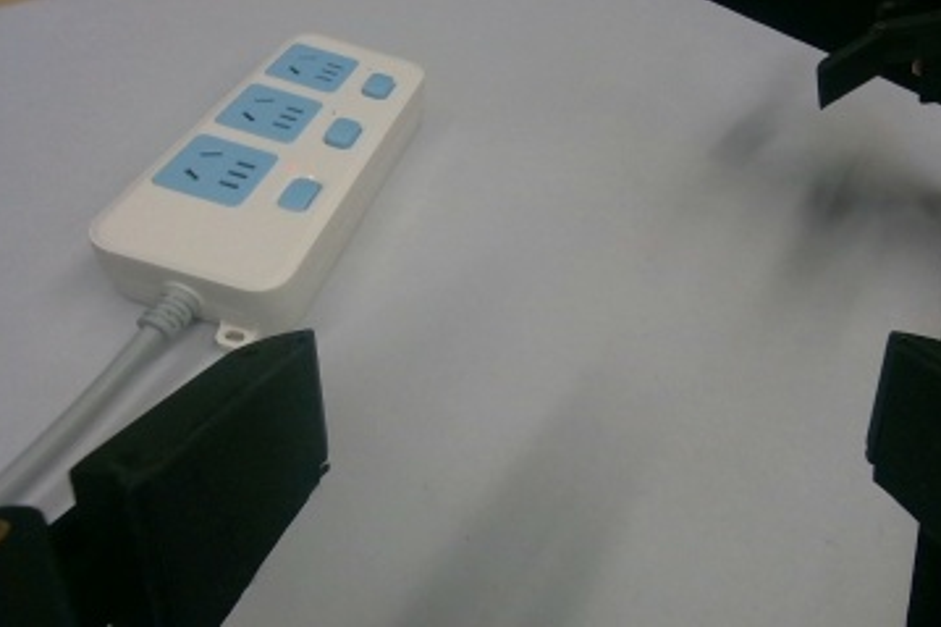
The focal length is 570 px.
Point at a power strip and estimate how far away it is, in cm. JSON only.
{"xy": [229, 226], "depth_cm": 20.4}
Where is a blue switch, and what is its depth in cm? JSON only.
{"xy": [300, 190], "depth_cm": 22.2}
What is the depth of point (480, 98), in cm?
33.8
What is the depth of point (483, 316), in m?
0.24
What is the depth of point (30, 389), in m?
0.18
